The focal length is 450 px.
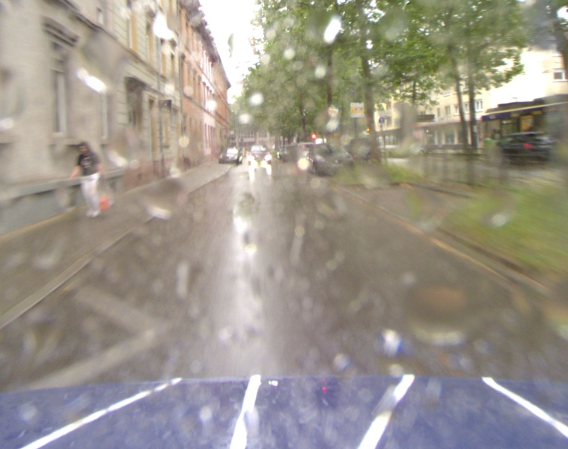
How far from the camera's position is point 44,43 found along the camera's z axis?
855 cm

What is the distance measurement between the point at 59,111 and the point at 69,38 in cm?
168

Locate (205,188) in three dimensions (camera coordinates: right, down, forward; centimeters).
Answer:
(-330, -151, 1841)

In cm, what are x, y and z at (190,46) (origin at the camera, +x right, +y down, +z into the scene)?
(-656, -1229, 2957)

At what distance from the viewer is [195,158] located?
30.3 meters

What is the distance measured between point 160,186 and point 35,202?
902 centimetres

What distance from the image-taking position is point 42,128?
859 centimetres

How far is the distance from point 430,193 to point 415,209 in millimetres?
2059

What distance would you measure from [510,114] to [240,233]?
24.5m

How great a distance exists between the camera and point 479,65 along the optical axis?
918 inches

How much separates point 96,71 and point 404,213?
8.77 m

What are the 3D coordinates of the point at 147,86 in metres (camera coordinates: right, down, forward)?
(-5.12, -5.07, 15.91)

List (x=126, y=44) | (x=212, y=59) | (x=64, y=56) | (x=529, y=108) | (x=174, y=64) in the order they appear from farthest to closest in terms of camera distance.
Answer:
(x=212, y=59) → (x=529, y=108) → (x=174, y=64) → (x=126, y=44) → (x=64, y=56)

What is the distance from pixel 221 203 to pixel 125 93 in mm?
5133

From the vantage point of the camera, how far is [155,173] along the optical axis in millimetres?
18887

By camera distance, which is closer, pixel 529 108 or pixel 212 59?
pixel 529 108

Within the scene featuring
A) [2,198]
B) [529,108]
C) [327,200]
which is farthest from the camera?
[529,108]

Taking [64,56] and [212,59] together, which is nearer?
[64,56]

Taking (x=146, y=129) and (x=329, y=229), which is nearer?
(x=329, y=229)

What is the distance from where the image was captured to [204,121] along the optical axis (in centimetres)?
3710

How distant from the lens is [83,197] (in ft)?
30.5

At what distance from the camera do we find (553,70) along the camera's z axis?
470cm

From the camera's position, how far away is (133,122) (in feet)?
52.1
